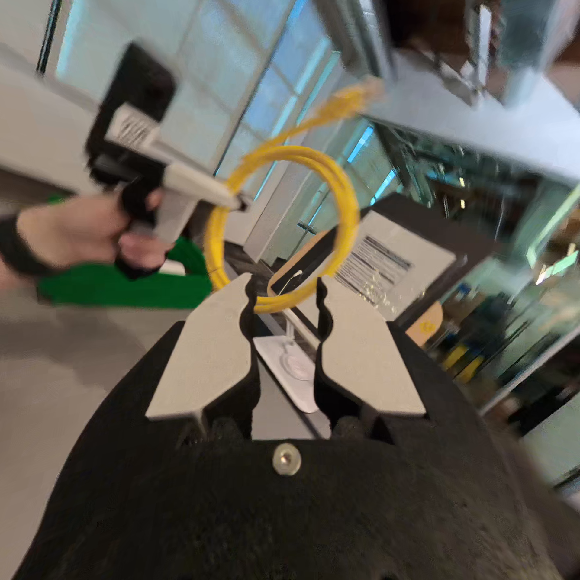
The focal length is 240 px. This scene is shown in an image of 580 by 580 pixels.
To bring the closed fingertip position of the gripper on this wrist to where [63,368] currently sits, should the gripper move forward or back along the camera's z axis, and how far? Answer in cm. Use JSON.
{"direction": "forward", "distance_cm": 18.4}

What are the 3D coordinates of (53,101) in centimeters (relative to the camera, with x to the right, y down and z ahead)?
(-182.9, -146.0, 188.0)

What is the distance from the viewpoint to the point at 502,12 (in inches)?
62.09

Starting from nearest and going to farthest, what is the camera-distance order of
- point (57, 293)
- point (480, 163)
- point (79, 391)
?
point (79, 391) < point (57, 293) < point (480, 163)

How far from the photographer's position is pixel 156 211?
7.81 inches

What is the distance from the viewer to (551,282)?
4.029m

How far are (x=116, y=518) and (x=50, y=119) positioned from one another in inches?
117.86

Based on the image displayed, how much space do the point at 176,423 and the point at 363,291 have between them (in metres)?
0.482

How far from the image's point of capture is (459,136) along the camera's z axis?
95.13 inches

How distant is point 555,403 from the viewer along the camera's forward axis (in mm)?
3450

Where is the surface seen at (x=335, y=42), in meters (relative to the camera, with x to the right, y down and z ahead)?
(0.545, -2.950, 2.899)

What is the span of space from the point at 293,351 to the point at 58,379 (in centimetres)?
48.2

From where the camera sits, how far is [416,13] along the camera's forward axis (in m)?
2.697

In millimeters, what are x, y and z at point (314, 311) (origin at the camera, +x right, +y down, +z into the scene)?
(54, 47, 532)

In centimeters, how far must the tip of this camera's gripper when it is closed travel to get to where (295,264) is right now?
45.9

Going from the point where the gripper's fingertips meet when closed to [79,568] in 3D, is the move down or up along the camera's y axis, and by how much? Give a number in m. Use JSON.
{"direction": "down", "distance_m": 0.050}

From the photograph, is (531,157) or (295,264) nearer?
(295,264)

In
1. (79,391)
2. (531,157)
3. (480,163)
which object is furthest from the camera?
(480,163)

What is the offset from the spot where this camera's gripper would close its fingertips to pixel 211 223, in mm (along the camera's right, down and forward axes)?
(-63, -48, 54)

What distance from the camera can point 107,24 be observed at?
186.1 cm

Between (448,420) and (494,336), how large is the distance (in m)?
6.276

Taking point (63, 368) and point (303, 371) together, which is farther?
point (303, 371)

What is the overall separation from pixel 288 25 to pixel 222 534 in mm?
3791

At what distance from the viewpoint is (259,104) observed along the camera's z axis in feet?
9.465

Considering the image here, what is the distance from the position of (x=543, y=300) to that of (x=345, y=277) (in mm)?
5594

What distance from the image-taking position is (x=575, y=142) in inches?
76.28

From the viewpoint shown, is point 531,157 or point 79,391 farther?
point 531,157
